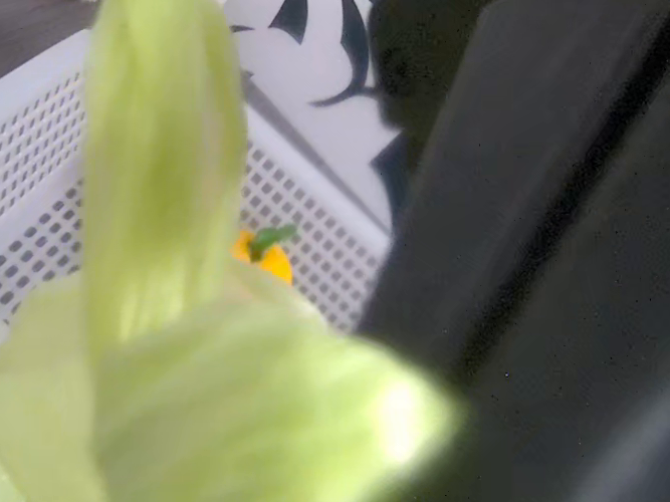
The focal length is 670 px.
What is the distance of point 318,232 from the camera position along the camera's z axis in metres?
0.523

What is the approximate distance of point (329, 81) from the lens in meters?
0.770

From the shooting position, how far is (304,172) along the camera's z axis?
50.5 centimetres

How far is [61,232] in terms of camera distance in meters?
0.453

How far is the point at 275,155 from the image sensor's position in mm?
501

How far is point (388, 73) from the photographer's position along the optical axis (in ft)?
0.304

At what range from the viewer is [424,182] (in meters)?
0.063

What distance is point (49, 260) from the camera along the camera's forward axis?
1.430 feet
